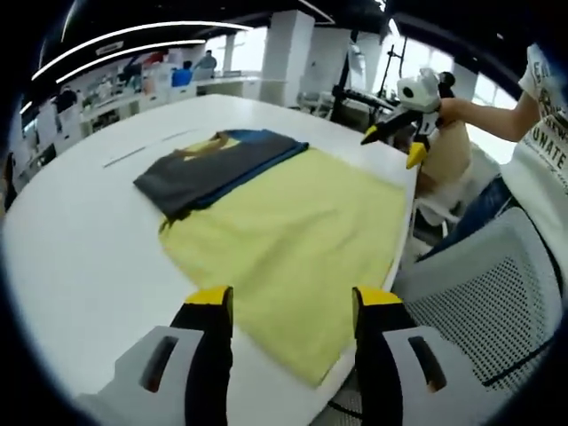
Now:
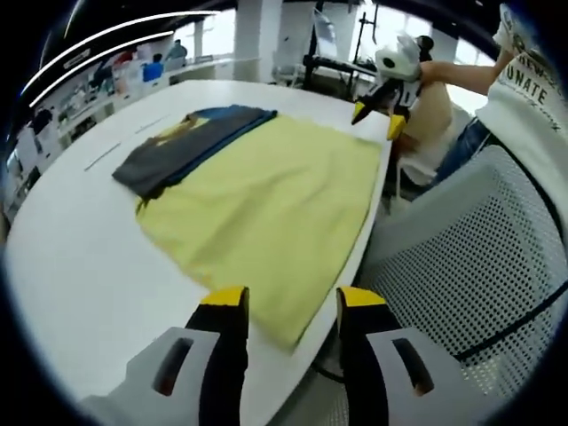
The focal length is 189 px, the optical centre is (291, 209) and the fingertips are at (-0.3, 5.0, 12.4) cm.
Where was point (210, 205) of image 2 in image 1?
[241, 238]
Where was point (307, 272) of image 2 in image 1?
[335, 317]
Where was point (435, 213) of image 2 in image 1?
[456, 268]
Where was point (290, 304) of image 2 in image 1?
[317, 347]
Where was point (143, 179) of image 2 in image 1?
[169, 196]
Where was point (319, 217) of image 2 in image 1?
[348, 264]
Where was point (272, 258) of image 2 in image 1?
[302, 302]
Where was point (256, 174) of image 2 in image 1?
[290, 211]
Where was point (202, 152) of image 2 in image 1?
[234, 178]
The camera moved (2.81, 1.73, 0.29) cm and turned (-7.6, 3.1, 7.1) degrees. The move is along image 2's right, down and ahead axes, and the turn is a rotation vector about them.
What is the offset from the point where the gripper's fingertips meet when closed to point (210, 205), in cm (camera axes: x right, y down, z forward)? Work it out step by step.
Same point in image 1: (241, 238)
Lens distortion: too large to triangulate
Depth by eye ~ 19.8 cm
Right of the camera ~ -9.1 cm
Down from the camera ~ -0.5 cm
From the fingertips = (right, down, depth) - fingertips = (-9.1, -0.5, 19.8) - (-0.3, 5.0, 12.4) = (-8.8, -5.5, 7.4) cm
Would the fingertips close on that exact spot? no
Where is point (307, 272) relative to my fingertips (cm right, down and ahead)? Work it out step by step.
Same point in image 1: (335, 317)
Lens distortion: too large to triangulate
Depth by eye ~ 16.1 cm
Right of the camera = (x - centre x) * depth / focal length = (307 - 291) * 16.1 / 189 = 1.4 cm
Down from the camera = (y - centre y) * depth / focal length = (272 - 209) * 16.1 / 189 = 5.4 cm
From the fingertips = (right, down, depth) - fingertips = (1.4, 5.4, 16.1) - (-0.3, 5.0, 12.4) = (1.7, 0.4, 3.7) cm
Would the fingertips close on that exact spot? no
